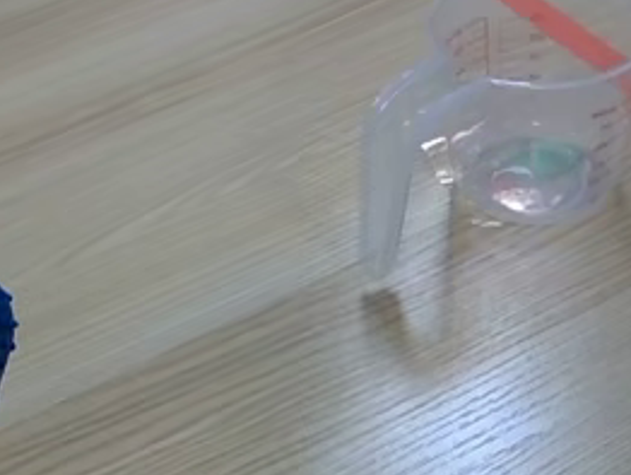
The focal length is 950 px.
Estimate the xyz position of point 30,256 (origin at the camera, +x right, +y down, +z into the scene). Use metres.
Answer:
(-0.135, 0.009, 0.447)

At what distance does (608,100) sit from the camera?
365 millimetres

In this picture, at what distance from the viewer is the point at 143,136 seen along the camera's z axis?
0.502 m

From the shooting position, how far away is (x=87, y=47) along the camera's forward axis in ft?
1.876

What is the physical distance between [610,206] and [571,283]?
0.049 meters

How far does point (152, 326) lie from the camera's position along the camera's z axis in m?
0.405

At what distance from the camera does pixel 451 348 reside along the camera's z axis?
377mm

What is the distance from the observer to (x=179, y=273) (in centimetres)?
42.6

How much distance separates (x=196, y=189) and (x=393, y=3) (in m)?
0.182

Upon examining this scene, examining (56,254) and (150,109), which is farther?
(150,109)

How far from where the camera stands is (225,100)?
515 mm

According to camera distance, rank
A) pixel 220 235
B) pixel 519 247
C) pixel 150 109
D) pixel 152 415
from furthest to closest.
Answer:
pixel 150 109
pixel 220 235
pixel 519 247
pixel 152 415

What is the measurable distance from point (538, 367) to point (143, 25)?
340mm

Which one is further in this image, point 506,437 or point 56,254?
point 56,254

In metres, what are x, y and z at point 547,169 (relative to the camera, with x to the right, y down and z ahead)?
(0.094, -0.027, 0.388)

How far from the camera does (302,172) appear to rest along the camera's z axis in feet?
1.521

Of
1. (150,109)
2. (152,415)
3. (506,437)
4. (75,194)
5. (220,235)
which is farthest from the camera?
(150,109)

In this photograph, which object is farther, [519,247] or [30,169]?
[30,169]

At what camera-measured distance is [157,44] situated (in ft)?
1.849

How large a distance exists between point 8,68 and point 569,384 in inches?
15.12

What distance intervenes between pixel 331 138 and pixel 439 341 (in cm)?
14.1

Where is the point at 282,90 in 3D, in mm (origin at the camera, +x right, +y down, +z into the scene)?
(-18, -79, 515)

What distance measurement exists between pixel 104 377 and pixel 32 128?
0.189 metres
